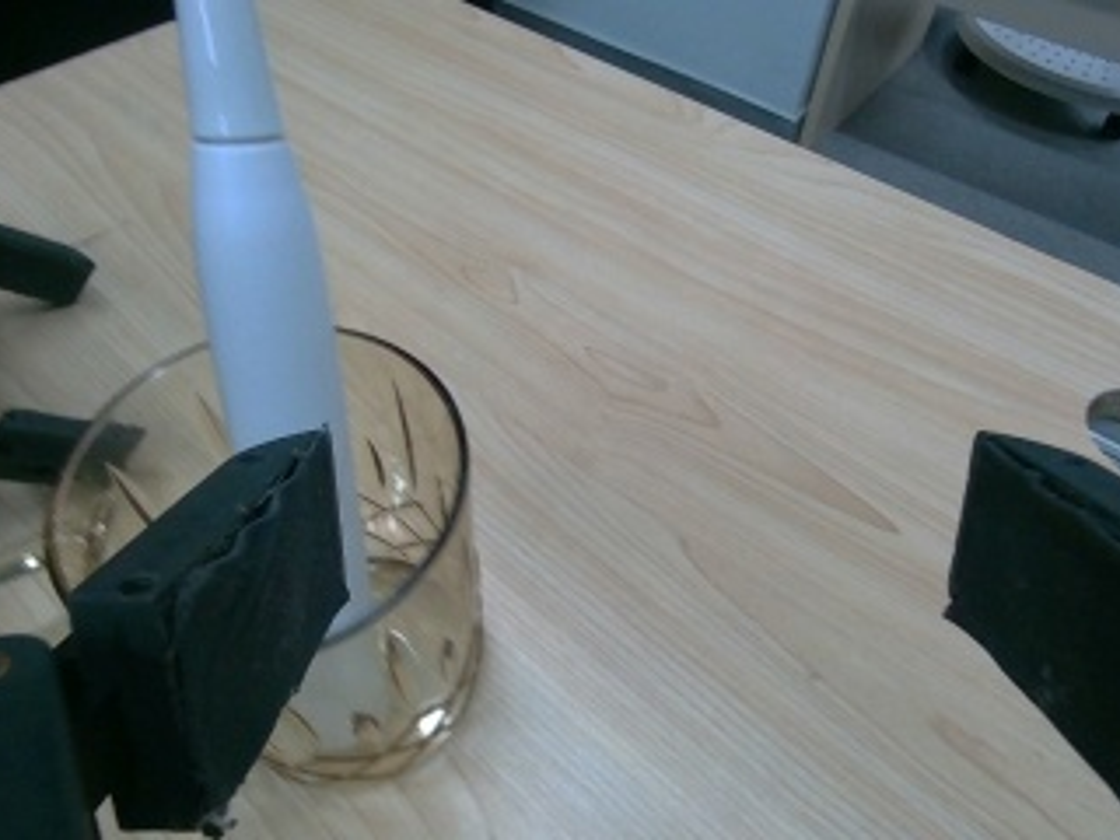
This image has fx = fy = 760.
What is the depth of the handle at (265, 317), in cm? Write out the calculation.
Physical span ≈ 2.2 cm
Edge pixels: (209, 327), (330, 306)
Apparent span = √((330 − 209)² + (327 − 306)²) = 123 px
Depth = focal length × physical span / apparent span = 760 × 2.2 / 123 = 13.6 cm
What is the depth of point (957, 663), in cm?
23.1
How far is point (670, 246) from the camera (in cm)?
34.6
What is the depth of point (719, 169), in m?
0.385
